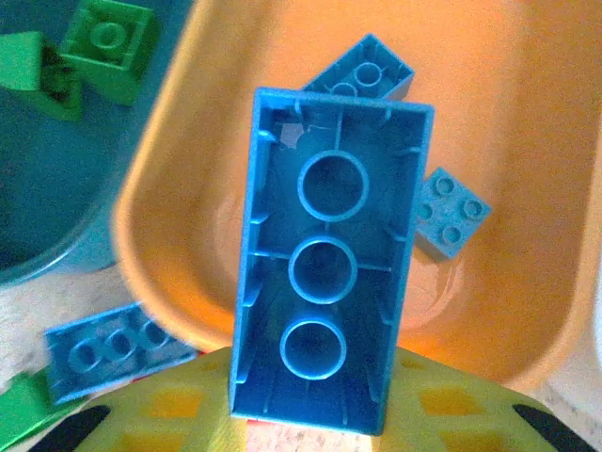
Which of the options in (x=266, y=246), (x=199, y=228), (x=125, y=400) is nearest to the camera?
(x=125, y=400)

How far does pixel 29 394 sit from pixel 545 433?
18.2 centimetres

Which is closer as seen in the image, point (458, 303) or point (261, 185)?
point (261, 185)

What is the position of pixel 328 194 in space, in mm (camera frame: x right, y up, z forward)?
(6, 8, 81)

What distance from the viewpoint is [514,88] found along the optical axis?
190mm

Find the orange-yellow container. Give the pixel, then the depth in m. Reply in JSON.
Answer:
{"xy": [156, 179], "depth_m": 0.139}

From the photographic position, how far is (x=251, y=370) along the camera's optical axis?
86 mm

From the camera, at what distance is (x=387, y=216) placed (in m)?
0.09

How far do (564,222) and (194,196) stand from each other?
15.3cm

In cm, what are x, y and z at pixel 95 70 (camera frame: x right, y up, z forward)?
(-9.4, 7.3, 16.6)

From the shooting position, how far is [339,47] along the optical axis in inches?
8.11

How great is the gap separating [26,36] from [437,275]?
232 millimetres

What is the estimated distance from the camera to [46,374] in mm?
162

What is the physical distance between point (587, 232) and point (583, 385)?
55 mm

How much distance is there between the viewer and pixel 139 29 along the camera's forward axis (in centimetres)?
16.2

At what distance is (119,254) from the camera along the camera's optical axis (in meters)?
0.12

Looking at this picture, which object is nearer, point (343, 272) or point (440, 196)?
point (343, 272)

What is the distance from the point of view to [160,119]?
13.4 centimetres

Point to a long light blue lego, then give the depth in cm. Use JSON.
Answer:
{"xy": [328, 264], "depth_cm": 8.8}
